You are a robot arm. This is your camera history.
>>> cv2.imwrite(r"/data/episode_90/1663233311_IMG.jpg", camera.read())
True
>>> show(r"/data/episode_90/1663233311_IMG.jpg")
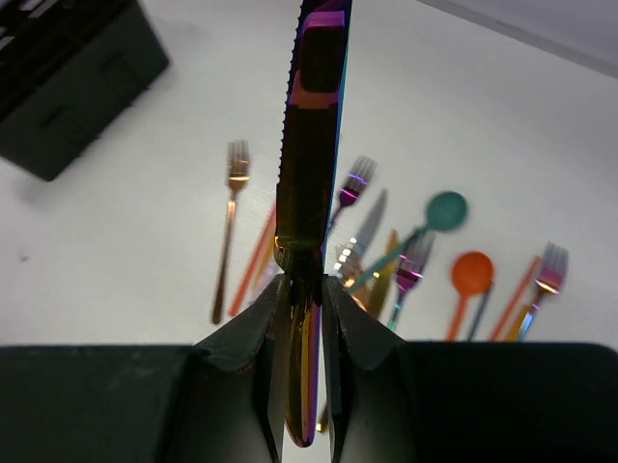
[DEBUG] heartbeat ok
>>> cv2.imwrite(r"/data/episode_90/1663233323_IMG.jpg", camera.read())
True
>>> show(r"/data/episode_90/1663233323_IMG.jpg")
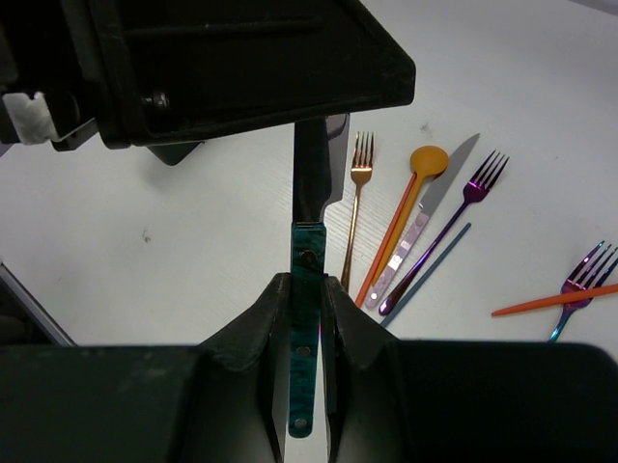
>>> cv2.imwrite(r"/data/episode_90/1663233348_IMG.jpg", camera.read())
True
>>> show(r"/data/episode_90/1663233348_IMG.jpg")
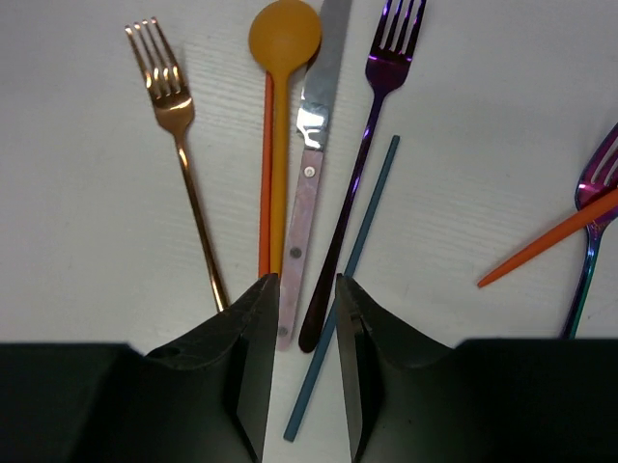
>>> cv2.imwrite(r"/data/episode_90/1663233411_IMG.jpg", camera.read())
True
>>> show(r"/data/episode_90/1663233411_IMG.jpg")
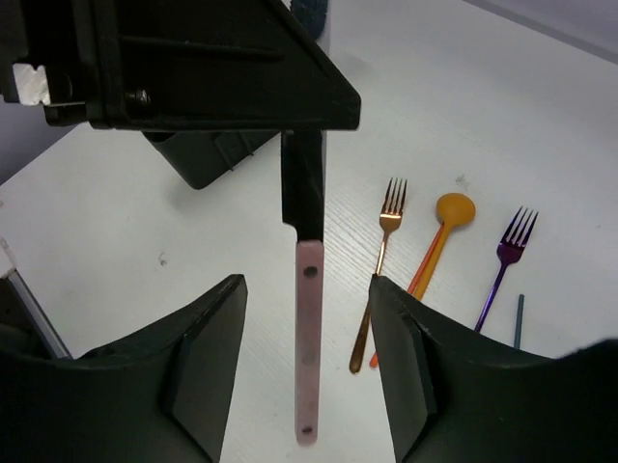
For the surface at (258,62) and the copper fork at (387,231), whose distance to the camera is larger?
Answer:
copper fork at (387,231)
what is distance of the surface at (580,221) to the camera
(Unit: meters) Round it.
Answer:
0.39
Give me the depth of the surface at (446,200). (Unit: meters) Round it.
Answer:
0.42
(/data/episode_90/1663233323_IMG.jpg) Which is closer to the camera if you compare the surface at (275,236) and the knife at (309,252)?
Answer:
knife at (309,252)
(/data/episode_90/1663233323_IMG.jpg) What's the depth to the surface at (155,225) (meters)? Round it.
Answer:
0.46
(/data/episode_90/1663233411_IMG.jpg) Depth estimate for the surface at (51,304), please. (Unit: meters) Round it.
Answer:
0.44
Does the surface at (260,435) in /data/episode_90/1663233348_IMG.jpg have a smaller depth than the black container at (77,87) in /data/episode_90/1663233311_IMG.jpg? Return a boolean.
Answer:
True
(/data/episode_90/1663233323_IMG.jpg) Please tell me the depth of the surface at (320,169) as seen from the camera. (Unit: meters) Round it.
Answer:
0.13
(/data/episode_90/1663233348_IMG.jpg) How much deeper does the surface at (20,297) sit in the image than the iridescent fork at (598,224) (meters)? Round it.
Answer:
0.03
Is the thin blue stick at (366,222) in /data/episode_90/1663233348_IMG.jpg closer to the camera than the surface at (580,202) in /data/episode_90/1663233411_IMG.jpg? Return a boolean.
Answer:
True
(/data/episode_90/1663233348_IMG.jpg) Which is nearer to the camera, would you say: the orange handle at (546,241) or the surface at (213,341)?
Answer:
surface at (213,341)
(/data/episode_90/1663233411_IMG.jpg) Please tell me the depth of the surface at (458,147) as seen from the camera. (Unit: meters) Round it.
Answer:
0.45
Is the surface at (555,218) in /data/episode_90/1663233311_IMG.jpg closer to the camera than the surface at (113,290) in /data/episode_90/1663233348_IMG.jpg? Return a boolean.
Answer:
False
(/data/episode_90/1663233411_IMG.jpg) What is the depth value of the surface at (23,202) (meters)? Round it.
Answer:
0.52
